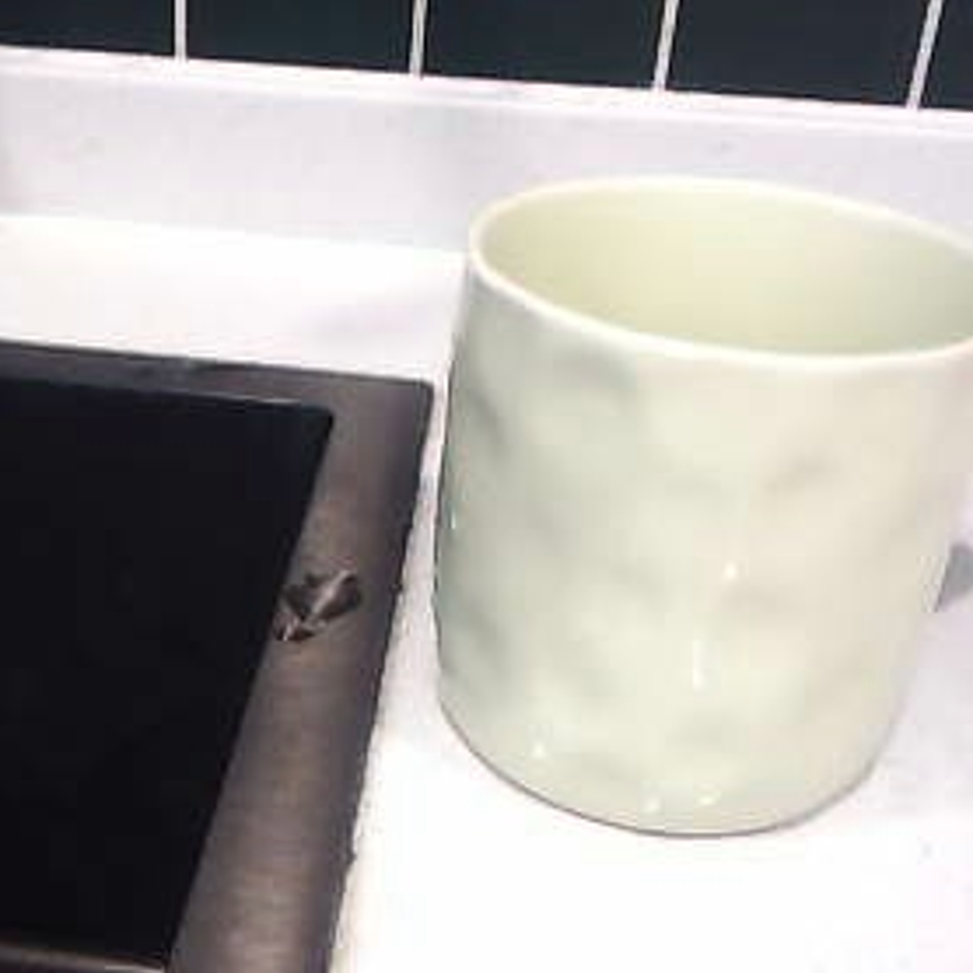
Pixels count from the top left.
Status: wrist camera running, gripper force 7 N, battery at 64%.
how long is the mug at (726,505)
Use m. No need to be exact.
Approximately 0.12 meters
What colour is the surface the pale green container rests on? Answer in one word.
White
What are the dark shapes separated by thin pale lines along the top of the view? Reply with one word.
Tiles
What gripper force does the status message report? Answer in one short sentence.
The gripper force is 7 N.
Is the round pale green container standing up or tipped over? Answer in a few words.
Standing upright
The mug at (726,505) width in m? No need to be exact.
Approximately 0.08 meters
